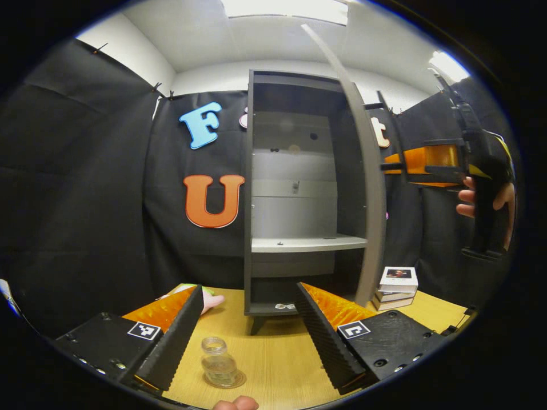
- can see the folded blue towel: No.
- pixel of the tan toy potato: Not visible.
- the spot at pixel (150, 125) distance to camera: 779 mm.
